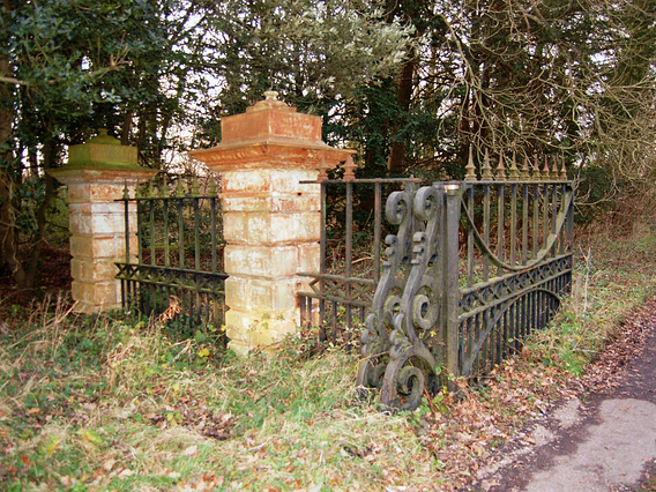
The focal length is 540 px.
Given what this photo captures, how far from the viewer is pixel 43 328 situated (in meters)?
5.42

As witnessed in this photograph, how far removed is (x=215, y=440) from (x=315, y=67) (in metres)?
6.37

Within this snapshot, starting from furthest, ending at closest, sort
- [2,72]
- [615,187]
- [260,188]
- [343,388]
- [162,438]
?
[615,187] → [2,72] → [260,188] → [343,388] → [162,438]

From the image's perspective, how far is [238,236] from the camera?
506cm

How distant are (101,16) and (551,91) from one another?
8.42 meters

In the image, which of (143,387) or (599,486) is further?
(143,387)

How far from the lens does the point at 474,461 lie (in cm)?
363

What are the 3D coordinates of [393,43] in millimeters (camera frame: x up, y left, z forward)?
(3109, -1002, 8294)

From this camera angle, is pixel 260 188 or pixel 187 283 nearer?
pixel 260 188

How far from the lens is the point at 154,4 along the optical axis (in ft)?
22.9

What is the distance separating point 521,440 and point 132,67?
20.6ft

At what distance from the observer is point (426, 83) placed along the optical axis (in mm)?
12624

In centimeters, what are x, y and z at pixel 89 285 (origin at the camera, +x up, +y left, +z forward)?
(-51, 305, 696)

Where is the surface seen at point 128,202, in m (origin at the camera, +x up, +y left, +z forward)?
(0.55, 2.51, 6.86)

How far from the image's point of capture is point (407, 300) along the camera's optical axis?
151 inches

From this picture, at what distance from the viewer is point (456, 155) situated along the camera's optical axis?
12282mm

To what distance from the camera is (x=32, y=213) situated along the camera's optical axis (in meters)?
7.89

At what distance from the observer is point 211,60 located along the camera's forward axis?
857cm

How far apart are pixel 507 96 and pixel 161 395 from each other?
27.8ft

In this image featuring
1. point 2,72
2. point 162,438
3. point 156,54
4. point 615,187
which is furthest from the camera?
point 615,187

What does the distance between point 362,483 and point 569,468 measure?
1.56 meters

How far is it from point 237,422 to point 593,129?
946cm

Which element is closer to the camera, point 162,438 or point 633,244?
point 162,438
